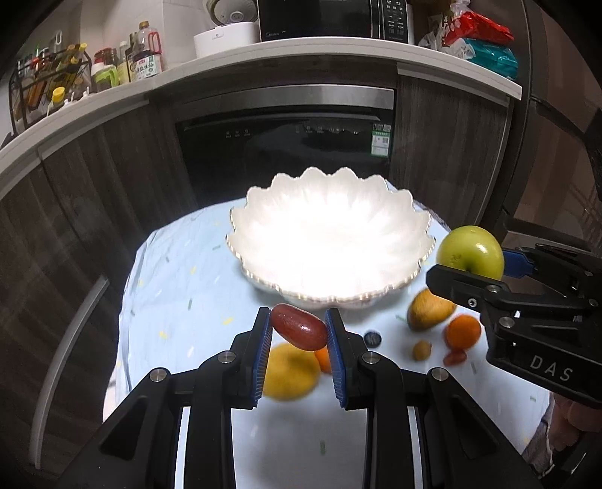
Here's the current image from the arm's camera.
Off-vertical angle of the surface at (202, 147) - 1 degree
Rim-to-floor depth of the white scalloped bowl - 6cm
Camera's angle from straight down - 49 degrees
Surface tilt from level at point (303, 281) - 5 degrees
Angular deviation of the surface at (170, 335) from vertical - 90 degrees
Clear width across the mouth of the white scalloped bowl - 27cm
